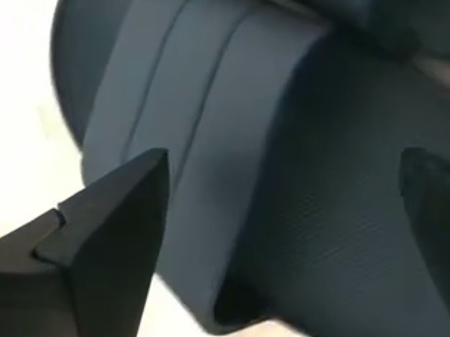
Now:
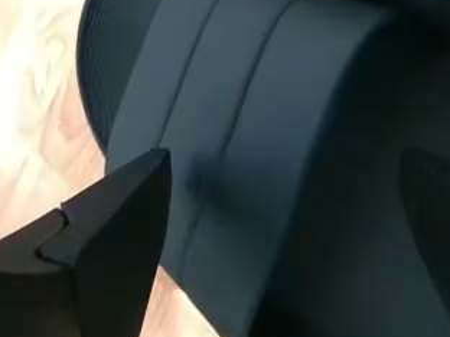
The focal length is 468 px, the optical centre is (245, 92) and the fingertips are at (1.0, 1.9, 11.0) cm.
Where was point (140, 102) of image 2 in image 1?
[112, 105]
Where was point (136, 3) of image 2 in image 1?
[104, 9]
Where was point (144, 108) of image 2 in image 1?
[116, 110]
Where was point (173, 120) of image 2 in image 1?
[143, 118]
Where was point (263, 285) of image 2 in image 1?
[225, 268]
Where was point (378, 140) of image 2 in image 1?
[328, 134]
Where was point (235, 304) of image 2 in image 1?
[201, 281]
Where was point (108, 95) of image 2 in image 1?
[82, 97]
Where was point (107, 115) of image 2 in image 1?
[82, 115]
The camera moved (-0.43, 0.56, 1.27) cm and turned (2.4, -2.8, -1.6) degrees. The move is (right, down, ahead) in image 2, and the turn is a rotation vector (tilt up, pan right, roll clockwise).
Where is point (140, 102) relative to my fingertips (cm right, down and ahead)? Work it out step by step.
In image 1: (112, 105)
Lens distortion: small
Corrected for the turn = (112, 105) rotated by (-2.4, 2.8, 1.6) degrees = (136, 121)
Disparity in y = 121 - 102 = 19 px
Pixels from centre = 121 - 92 = 29 px
Depth = (focal length * move down - pixels from centre * move ahead) / disparity = (468 * 0.56 - 29 * 1.27) / 19 = (262.08 - 36.83) / 19 = 225.25 / 19 = 11.9 cm
Right of the camera = (x - centre x) * depth / focal length = (140 - 245) * 11.9 / 468 = -2.7 cm
Down from the camera = (y - centre y) * depth / focal length = (102 - 92) * 11.9 / 468 = 0.3 cm
Offset = (right, down, depth) - fingertips = (-2.7, 0.3, 11.9) - (1.0, 1.9, 11.0) = (-3.7, -1.6, 0.9) cm
Between the fingers? maybe
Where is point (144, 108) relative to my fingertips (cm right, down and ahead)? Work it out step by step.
In image 1: (116, 110)
Lens distortion: small
Corrected for the turn = (116, 110) rotated by (-2.4, 2.8, 1.6) degrees = (139, 126)
Disparity in y = 126 - 108 = 18 px
Pixels from centre = 126 - 92 = 34 px
Depth = (focal length * move down - pixels from centre * move ahead) / disparity = (468 * 0.56 - 34 * 1.27) / 18 = (262.08 - 43.18) / 18 = 218.9 / 18 = 12.2 cm
Right of the camera = (x - centre x) * depth / focal length = (144 - 245) * 12.2 / 468 = -2.6 cm
Down from the camera = (y - centre y) * depth / focal length = (108 - 92) * 12.2 / 468 = 0.4 cm
Offset = (right, down, depth) - fingertips = (-2.6, 0.4, 12.2) - (1.0, 1.9, 11.0) = (-3.6, -1.5, 1.2) cm
Between the fingers? no
